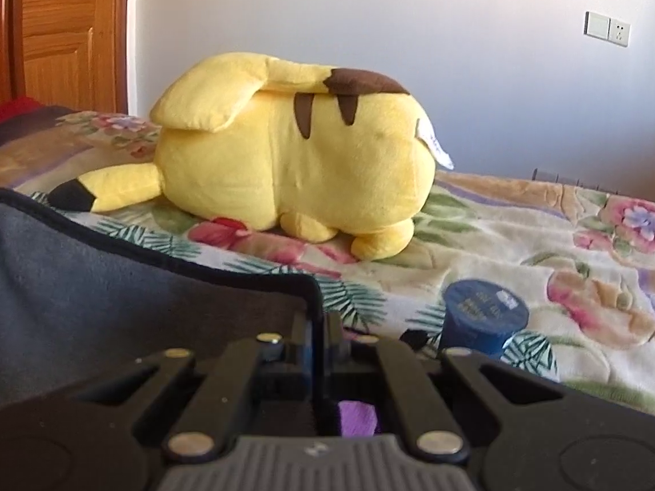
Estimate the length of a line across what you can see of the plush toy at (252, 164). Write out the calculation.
Real size: about 21.8 cm
Edges: (243, 222), (271, 57)
Size in the image = sqrt((271 - 243)^2 + (222 - 57)^2) = 167 px
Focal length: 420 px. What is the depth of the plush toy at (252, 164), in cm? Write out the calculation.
Distance = focal length * real size / size in the image = 420 * 21.8 / 167 = 54.8 cm
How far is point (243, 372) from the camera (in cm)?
7.8
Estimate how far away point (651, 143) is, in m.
1.16
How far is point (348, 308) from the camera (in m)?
0.39
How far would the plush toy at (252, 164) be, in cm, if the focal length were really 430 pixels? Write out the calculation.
Distance = focal length * real size / size in the image = 430 * 21.8 / 167 = 56.1 cm
